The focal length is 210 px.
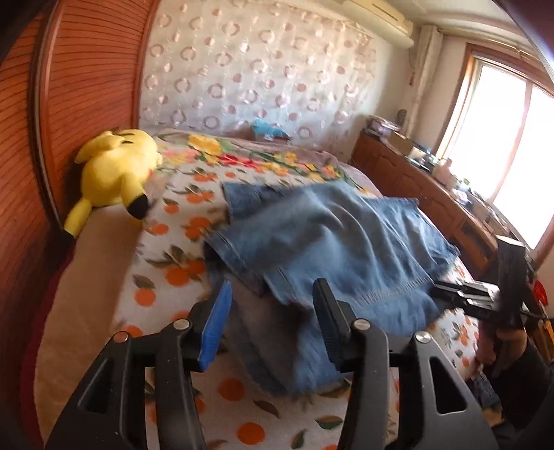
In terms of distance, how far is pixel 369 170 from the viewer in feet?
6.301

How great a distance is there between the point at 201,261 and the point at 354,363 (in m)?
0.185

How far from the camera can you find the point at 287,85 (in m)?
1.610

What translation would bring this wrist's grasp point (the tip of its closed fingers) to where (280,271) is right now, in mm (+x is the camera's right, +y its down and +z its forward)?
(8, -1, 49)

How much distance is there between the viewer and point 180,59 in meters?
1.250

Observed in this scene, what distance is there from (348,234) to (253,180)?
20.6 cm

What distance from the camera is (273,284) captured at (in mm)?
169

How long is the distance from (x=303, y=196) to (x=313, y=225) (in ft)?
0.170

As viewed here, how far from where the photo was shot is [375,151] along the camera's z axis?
1821 mm

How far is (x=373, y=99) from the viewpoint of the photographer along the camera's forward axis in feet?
5.761

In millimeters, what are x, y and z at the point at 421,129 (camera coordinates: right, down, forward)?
(1533, -1038, 1578)

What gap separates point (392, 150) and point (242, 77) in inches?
58.94

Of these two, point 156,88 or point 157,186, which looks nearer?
point 157,186

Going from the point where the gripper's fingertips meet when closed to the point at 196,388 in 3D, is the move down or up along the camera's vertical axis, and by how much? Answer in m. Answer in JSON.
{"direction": "down", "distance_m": 0.083}

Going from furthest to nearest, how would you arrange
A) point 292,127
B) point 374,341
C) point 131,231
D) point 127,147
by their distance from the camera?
1. point 292,127
2. point 127,147
3. point 131,231
4. point 374,341

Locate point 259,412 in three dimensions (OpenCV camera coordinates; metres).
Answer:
(-0.008, 0.136, 0.118)

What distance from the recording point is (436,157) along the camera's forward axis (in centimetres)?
144.1

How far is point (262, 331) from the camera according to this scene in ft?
0.521

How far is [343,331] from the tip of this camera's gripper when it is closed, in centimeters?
6.5

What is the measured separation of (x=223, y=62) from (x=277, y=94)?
1.926ft

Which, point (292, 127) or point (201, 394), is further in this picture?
point (292, 127)

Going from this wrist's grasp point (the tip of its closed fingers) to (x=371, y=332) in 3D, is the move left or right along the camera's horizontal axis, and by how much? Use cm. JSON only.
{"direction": "right", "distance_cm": 3.8}

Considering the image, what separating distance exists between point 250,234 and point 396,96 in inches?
101.83

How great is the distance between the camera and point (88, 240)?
0.392 meters

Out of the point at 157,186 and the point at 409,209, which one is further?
the point at 157,186

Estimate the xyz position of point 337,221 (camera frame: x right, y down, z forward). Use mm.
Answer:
(83, -13, 255)

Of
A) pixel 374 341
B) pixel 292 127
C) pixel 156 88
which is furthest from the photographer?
pixel 292 127
